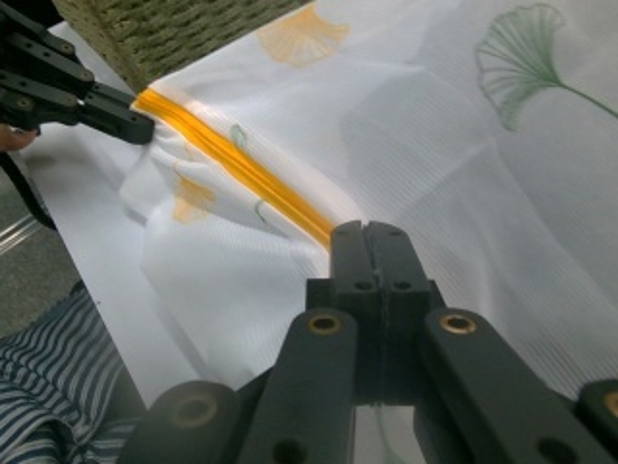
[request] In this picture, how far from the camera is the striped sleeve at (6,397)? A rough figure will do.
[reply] Close to 297 millimetres.
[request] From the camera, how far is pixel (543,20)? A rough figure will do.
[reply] Approximately 151 millimetres.
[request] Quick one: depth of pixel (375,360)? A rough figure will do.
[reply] Close to 79 millimetres.
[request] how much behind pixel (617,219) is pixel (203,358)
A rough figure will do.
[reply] My estimate is 79 millimetres.
